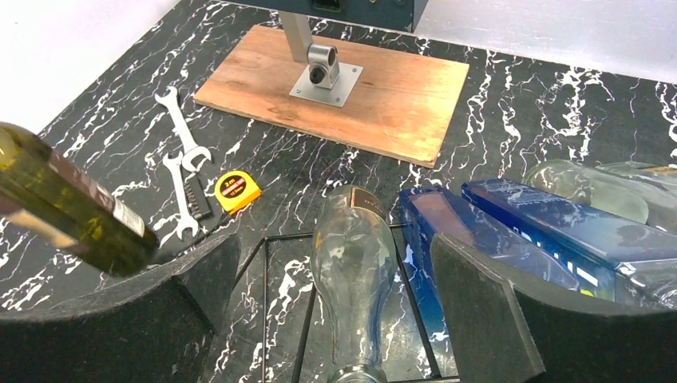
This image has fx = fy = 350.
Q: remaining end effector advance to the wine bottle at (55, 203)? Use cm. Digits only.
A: 12.6
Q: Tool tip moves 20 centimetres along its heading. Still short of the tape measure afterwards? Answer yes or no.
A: Yes.
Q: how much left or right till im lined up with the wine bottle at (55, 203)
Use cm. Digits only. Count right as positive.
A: -26.3
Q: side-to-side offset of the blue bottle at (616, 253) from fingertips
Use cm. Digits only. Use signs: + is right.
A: 16.2
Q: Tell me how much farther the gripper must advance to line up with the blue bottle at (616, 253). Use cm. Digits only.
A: 1.3
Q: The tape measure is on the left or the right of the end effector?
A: left
